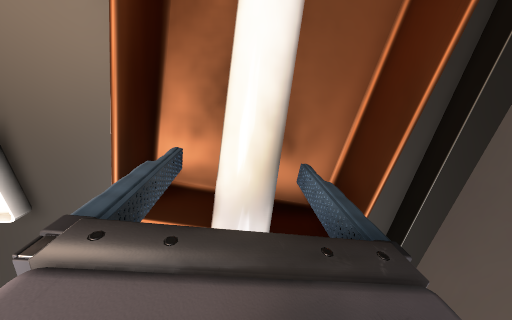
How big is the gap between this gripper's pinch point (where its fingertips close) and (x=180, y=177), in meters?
0.095

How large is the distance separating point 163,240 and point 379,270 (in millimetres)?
78

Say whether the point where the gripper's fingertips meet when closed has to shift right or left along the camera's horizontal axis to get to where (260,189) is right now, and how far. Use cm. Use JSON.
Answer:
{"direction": "right", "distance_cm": 1.8}

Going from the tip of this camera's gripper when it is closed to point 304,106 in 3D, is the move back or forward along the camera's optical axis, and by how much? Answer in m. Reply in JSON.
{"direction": "forward", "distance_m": 0.020}

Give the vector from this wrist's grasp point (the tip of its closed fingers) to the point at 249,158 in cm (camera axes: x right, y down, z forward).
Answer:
(1.0, -0.8, -7.2)

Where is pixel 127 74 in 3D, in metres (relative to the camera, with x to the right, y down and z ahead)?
(-0.102, -0.068, 0.148)

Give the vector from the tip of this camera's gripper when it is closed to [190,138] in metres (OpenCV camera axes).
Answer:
(-0.066, -0.033, 0.022)

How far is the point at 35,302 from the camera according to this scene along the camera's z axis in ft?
0.139

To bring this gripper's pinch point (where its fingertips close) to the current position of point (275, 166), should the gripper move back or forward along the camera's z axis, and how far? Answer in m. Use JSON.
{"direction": "back", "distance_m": 0.061}

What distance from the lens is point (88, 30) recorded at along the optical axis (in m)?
0.192

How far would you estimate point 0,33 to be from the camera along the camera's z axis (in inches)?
7.39

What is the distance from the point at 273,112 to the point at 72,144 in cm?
25.6

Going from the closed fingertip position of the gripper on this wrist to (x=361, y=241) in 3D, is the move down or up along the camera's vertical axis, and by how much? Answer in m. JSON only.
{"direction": "down", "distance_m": 0.029}

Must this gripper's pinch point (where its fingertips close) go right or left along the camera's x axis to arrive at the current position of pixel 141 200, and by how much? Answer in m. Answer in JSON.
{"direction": "left", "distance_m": 0.056}

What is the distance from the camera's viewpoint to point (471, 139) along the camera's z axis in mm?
236

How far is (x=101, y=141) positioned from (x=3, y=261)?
0.259m

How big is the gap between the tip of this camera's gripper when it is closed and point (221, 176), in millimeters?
62

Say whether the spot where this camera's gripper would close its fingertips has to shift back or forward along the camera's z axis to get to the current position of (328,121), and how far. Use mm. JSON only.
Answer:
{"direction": "forward", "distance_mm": 29}

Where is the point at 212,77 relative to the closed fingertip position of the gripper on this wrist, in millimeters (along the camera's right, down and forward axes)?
(-34, -99, 1)

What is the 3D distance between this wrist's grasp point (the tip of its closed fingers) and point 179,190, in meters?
0.096
